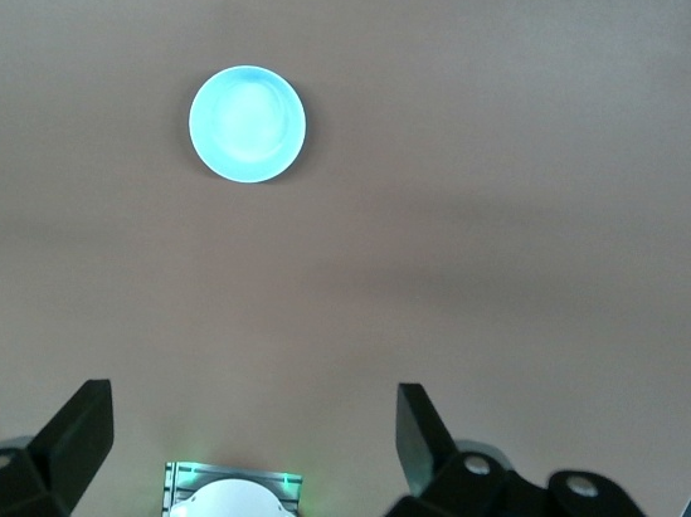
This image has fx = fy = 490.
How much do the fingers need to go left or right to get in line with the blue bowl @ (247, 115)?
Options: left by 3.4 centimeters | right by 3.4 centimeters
left by 3.4 centimeters
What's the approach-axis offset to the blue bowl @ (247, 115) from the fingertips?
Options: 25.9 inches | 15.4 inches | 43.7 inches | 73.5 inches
15.4 inches
